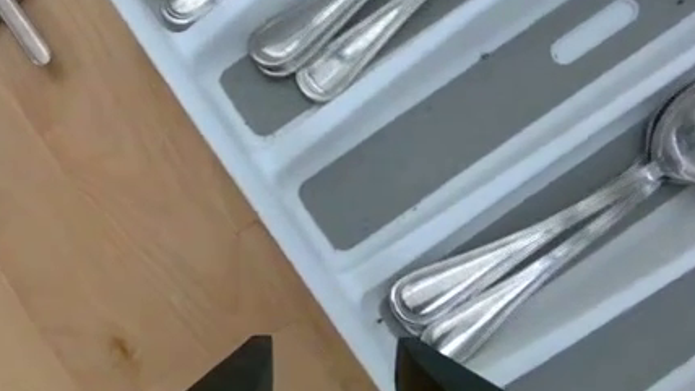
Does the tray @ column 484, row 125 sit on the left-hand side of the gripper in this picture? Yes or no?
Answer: No.
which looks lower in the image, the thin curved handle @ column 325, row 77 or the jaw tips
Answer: The jaw tips.
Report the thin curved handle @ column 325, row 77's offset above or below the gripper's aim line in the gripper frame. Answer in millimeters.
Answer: Up 52 millimeters.
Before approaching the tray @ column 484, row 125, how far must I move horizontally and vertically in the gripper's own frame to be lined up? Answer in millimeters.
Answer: Right 73 millimeters, then up 33 millimeters.
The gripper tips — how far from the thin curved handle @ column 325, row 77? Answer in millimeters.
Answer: Roughly 147 millimeters.
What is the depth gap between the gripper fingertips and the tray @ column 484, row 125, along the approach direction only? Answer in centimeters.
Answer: Roughly 12.9 centimeters.
